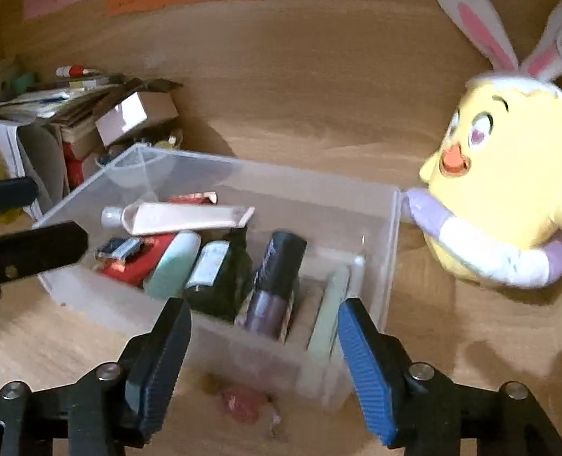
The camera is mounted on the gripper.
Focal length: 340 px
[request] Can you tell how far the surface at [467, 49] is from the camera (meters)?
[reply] 0.261 m.
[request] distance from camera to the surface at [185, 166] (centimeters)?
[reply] 30.7 cm.
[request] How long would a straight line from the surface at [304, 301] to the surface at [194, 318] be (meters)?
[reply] 0.105 m.
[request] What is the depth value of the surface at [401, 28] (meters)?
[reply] 0.271 m.
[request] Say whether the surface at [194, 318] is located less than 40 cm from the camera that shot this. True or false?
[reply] True.
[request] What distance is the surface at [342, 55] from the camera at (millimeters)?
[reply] 307 mm.
